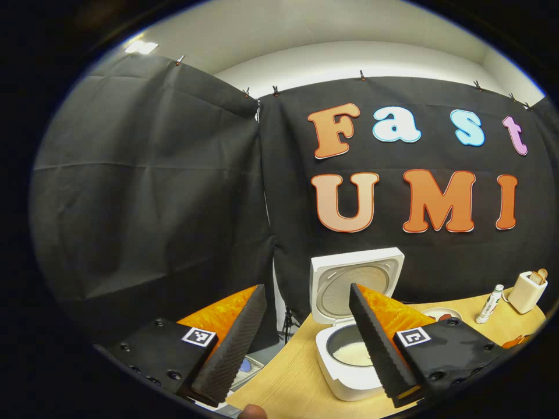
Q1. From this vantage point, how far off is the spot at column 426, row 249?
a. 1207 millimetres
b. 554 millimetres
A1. b.

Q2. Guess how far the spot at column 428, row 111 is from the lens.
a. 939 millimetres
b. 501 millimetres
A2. b.

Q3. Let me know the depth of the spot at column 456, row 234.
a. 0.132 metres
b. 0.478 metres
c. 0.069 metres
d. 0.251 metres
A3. b.

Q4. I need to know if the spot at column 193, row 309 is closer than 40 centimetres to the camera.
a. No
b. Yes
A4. a.

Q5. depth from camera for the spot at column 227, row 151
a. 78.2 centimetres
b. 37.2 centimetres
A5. a.

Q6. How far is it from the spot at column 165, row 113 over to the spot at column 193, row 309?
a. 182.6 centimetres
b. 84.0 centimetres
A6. b.

